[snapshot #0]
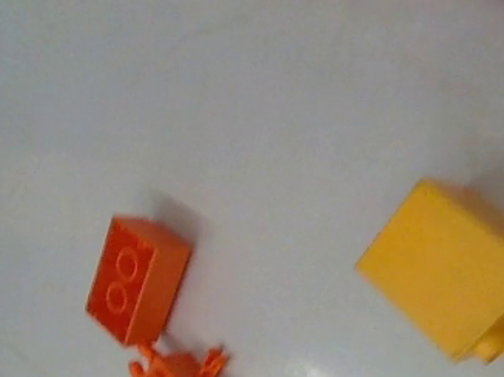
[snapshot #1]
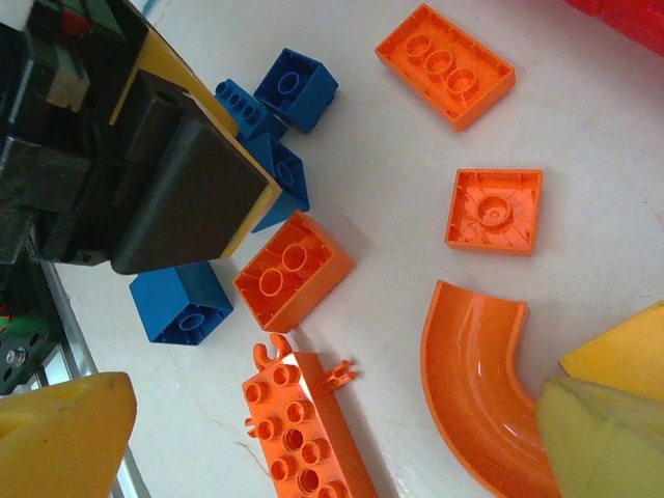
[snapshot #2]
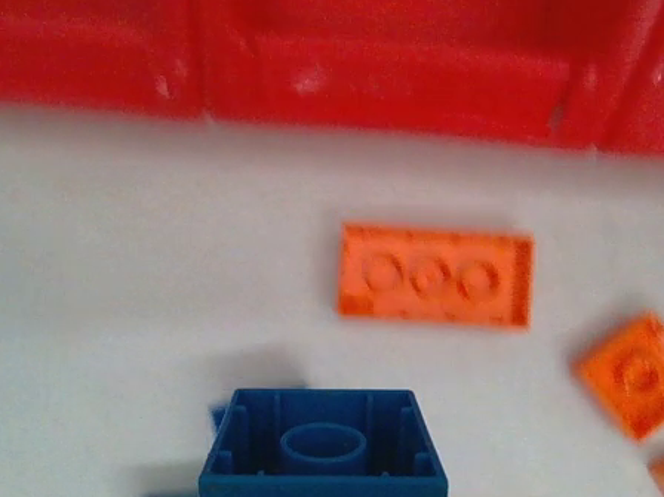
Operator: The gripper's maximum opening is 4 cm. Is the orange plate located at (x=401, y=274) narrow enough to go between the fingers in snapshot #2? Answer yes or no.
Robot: Yes
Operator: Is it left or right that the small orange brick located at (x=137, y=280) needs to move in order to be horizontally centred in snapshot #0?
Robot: Right
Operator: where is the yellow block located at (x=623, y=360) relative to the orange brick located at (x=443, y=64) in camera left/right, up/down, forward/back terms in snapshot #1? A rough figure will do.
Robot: 3 cm to the right / 12 cm down / 8 cm back
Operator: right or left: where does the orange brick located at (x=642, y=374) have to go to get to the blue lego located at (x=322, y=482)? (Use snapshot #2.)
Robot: Left
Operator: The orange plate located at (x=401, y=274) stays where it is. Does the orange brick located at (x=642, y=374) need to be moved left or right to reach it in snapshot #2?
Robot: Left
